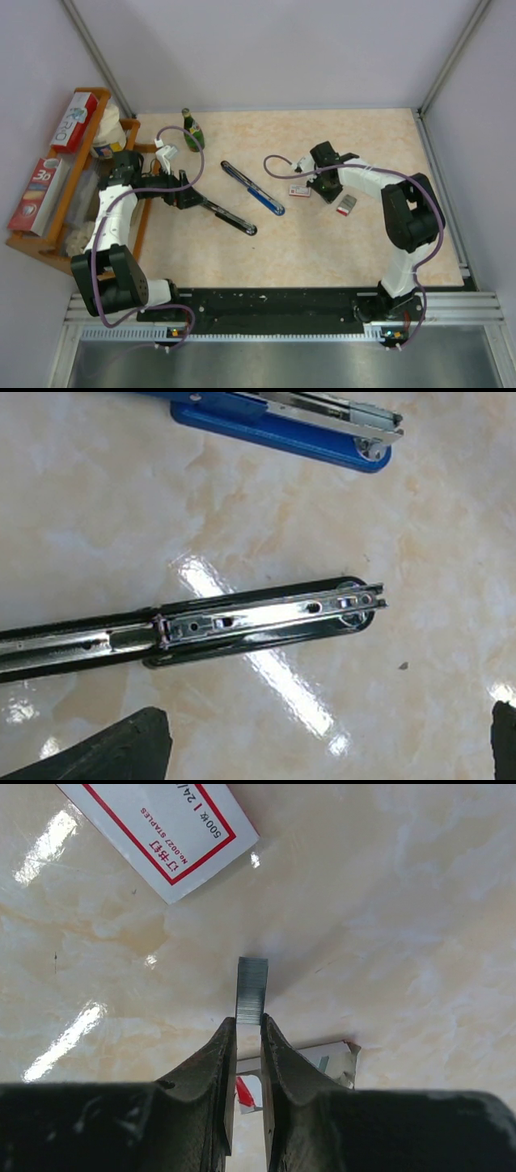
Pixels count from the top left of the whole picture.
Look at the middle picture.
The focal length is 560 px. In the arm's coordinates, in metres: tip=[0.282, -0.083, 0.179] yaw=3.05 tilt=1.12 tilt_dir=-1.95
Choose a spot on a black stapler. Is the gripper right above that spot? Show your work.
Black stapler: at (217, 624)
Going straight down, the gripper lands at: (171, 733)
Error right in the picture ≈ 0.015 m
Error up in the picture ≈ 0.055 m
Picture right, in the arm's axes = (cos(yaw), sin(yaw)) = (cos(3.05), sin(3.05)) = (-0.996, 0.091)
Picture up, in the arm's axes = (-sin(yaw), cos(yaw)) = (-0.091, -0.996)
Move = error right * picture right + error up * picture up = 0.015 * (-0.996, 0.091) + 0.055 * (-0.091, -0.996) = (-0.020, -0.053) m
New position = tip + move = (0.282, -0.083) + (-0.020, -0.053) = (0.262, -0.136) m
Distance to move = sqrt((-0.020)^2 + (-0.053)^2) = 0.057 m
Lined up (within 0.02 m)? 0.057 >= 0.02, so no
